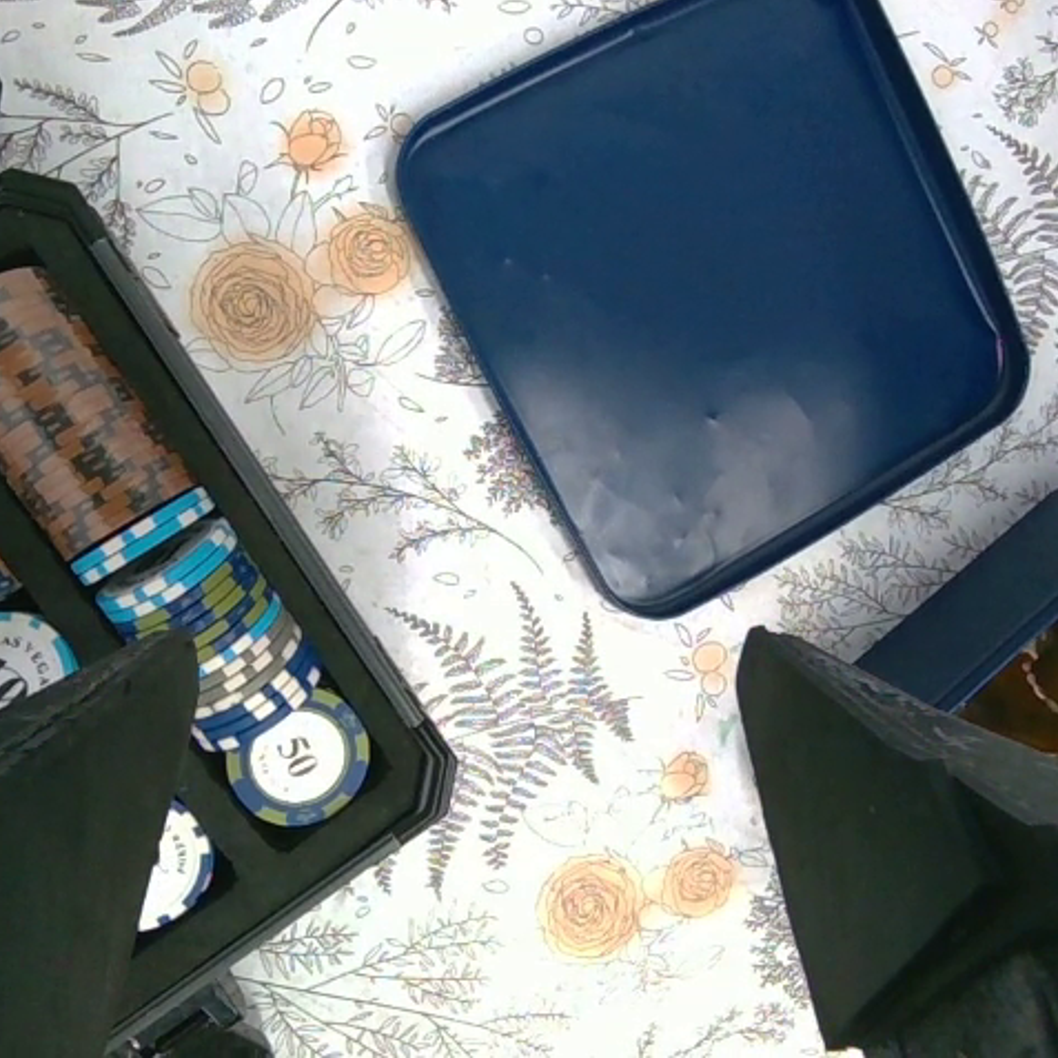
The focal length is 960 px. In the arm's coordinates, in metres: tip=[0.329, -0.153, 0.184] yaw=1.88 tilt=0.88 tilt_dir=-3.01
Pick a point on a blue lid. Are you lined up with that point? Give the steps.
Blue lid: at (706, 285)
Where the gripper would land, going straight down: (369, 587)
Offset right in the image ~ 0.118 m
Offset up in the image ~ 0.105 m
Image right, in the arm's axes = (cos(yaw), sin(yaw)) = (cos(1.88), sin(1.88)) = (-0.304, 0.953)
Image up, in the arm's axes = (-sin(yaw), cos(yaw)) = (-0.953, -0.304)
Move = offset right * image right + offset up * image up = 0.118 * (-0.304, 0.953) + 0.105 * (-0.953, -0.304) = (-0.136, 0.081) m
Goal = tip + move = (0.329, -0.153) + (-0.136, 0.081) = (0.193, -0.072) m
Distance to move = sqrt((-0.136)**2 + 0.081**2) = 0.158 m
Lined up (within 0.02 m)? 0.158 >= 0.02, so no
